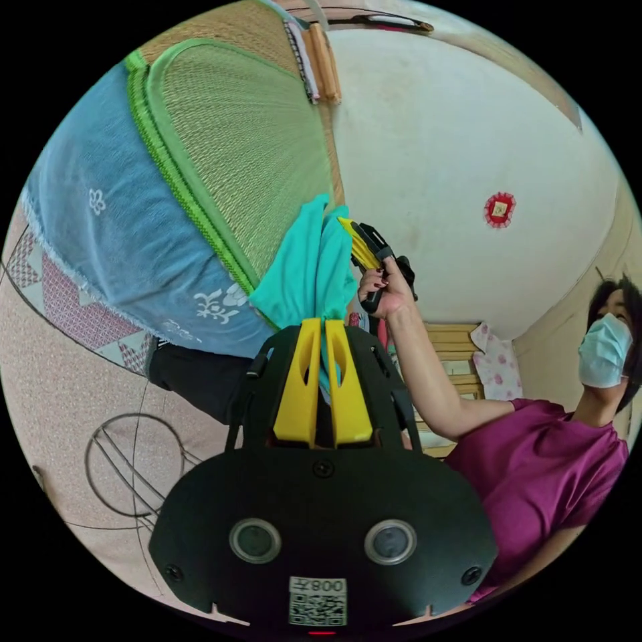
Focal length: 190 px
pixel (372, 214) range from camera = 1.48 m.
pixel (415, 200) range from camera = 1.28 m.
pixel (263, 279) range from camera = 0.28 m.
pixel (362, 208) range from camera = 1.45 m.
pixel (178, 441) range from camera = 0.79 m.
pixel (221, 349) range from camera = 0.44 m.
depth at pixel (462, 277) = 1.91 m.
